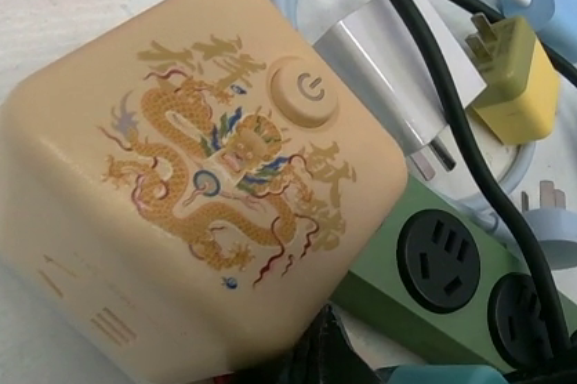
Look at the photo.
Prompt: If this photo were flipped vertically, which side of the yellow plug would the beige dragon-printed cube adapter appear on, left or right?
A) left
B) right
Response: A

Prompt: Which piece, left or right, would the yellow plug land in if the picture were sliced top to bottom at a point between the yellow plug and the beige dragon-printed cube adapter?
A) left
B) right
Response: B

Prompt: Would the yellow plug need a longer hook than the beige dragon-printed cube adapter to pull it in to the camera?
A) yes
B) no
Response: A

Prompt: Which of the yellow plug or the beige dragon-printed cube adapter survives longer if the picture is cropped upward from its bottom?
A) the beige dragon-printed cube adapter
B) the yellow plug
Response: B

